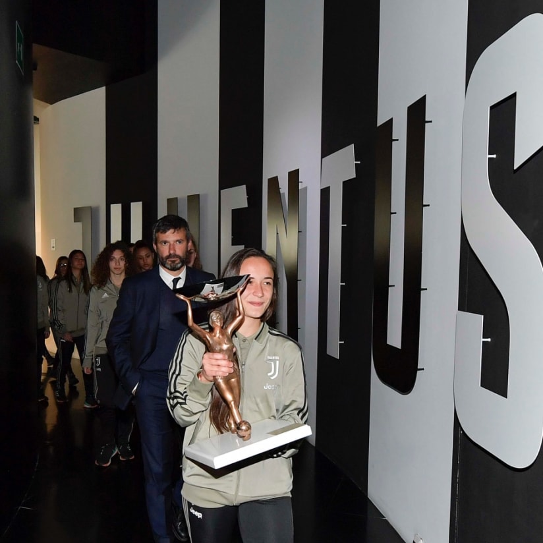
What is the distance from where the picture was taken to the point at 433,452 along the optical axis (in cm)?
305

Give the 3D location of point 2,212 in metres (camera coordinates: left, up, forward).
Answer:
(1.52, 0.33, 3.53)

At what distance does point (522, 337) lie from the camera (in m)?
2.21

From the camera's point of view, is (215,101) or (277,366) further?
(215,101)

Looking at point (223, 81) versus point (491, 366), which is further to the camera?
point (223, 81)

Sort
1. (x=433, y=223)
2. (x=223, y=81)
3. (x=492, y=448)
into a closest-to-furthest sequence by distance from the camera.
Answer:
(x=492, y=448) → (x=433, y=223) → (x=223, y=81)

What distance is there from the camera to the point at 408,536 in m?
3.30

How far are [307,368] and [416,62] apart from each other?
2.68m

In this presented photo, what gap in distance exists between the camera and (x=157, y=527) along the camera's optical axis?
3.14 meters

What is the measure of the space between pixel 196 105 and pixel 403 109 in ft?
13.9

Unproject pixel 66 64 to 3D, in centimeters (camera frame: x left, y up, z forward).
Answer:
(269, 272, 820)

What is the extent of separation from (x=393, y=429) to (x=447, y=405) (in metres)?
0.73

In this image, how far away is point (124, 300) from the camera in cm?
316

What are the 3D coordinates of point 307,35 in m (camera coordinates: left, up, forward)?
(-0.29, 1.92, 5.08)

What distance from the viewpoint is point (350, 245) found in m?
4.30

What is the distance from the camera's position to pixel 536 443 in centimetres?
213

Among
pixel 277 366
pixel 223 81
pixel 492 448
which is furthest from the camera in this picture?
pixel 223 81

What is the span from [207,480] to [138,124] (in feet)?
23.5

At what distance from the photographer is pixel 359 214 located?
4.18 metres

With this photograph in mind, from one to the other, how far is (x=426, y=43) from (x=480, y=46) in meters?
0.60

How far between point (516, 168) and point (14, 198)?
293cm

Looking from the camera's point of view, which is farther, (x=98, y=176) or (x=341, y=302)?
(x=98, y=176)

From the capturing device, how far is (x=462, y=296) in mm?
2773
